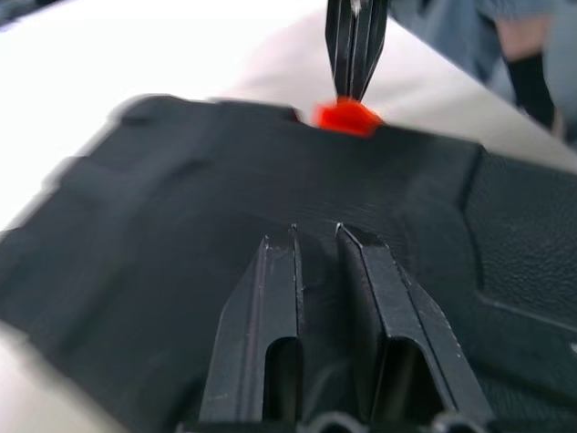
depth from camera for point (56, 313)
11.9 cm

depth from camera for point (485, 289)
9.5 cm

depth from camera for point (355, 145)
13.5 cm

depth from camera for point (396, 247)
10.5 cm

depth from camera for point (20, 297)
13.1 cm

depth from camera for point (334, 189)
12.5 cm

